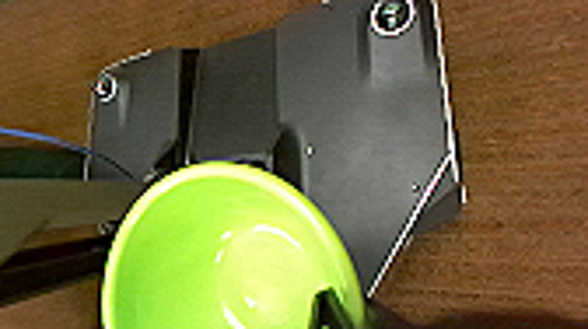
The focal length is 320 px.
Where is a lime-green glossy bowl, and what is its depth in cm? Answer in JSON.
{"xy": [229, 250], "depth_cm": 17.1}
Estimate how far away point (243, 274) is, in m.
0.169
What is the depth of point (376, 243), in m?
0.388
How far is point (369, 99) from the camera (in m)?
0.422
